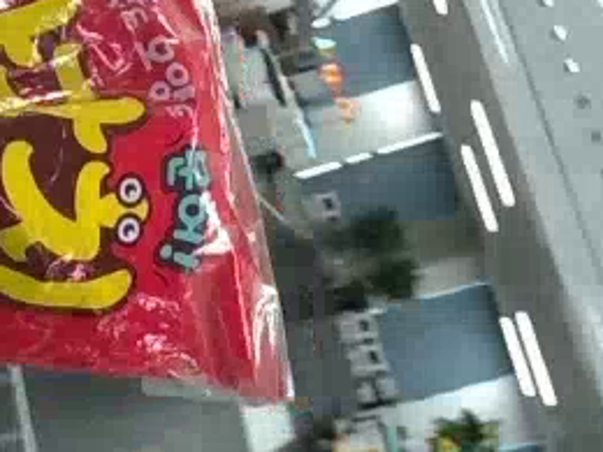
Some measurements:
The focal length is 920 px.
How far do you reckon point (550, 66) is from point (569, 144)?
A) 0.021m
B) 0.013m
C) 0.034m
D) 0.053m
C
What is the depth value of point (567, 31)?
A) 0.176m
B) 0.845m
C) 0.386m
C
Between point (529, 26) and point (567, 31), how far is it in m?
0.014m
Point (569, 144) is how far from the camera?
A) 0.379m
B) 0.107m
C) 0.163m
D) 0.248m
A
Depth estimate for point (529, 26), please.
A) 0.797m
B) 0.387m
B
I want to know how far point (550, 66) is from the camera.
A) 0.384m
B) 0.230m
A
